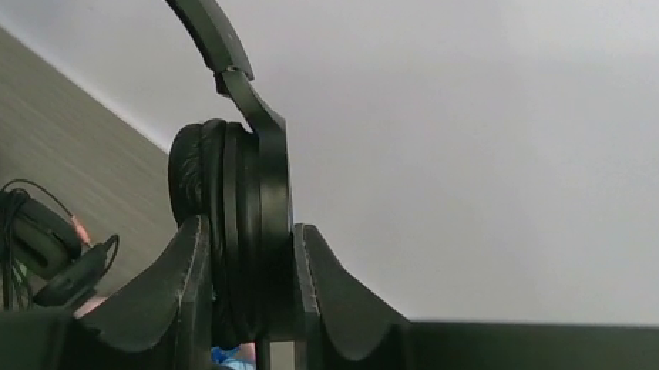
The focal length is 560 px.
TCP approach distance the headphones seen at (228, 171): 0.01 meters.
